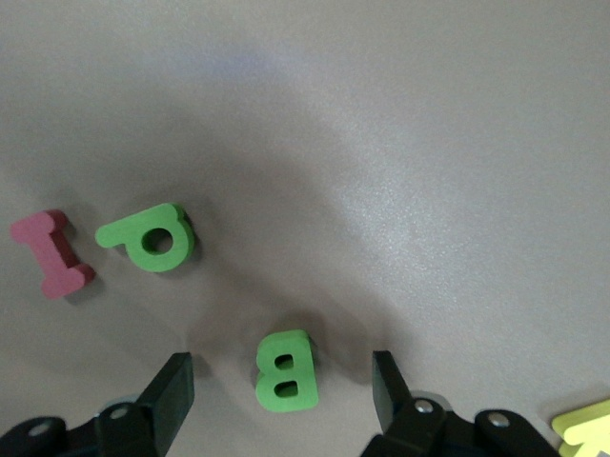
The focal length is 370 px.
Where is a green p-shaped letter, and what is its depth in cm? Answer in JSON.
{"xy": [148, 237], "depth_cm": 14.2}
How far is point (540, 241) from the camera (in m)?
0.150
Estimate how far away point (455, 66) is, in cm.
14.0
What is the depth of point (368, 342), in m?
0.154
